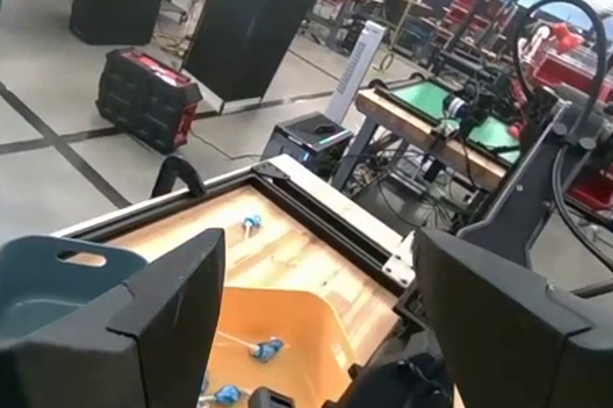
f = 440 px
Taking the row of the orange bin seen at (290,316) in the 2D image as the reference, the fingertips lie above it.
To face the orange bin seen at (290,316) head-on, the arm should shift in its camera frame down.
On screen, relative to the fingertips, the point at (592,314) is lower.
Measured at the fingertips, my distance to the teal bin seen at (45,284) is 18 in.
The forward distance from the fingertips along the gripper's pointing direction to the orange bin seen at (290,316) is 13 in.
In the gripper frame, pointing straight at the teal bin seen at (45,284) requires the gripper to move down.
